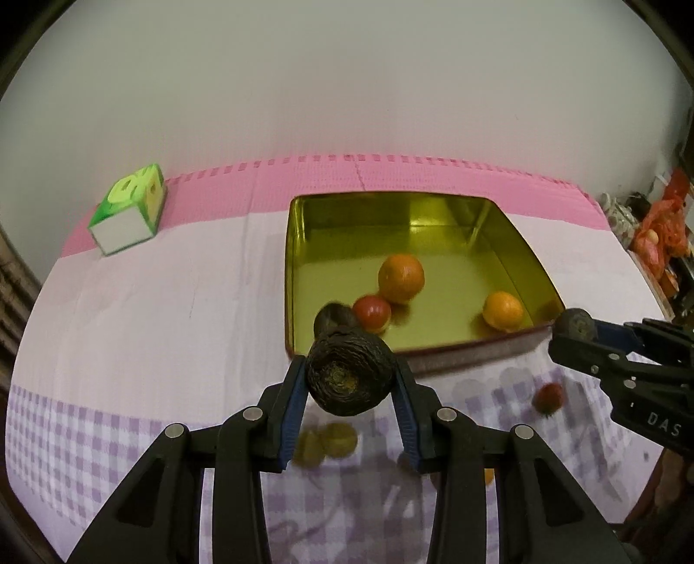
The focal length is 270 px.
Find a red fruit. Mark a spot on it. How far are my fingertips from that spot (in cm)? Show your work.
Where the fingertips would meet: at (348, 363), depth ~ 13.1 cm
Red fruit: at (371, 313), depth ~ 20.2 cm
Forward = object depth - fingertip depth = 20.2 - 13.1 = 7.1 cm
Right of the fingertips ~ 1.8 cm
Down from the fingertips ~ -1.9 cm
Distance = sqrt(forward**2 + right**2 + down**2) = sqrt(7.1**2 + 1.8**2 + (-1.9)**2) = 7.6 cm
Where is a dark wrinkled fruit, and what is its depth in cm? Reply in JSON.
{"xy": [349, 375], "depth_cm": 10.4}
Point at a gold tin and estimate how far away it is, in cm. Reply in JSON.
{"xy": [299, 204], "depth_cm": 25.5}
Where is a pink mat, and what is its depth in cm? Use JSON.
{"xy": [260, 182], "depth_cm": 35.8}
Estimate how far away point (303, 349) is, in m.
0.21
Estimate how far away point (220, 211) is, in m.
0.32
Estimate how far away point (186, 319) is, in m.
0.22
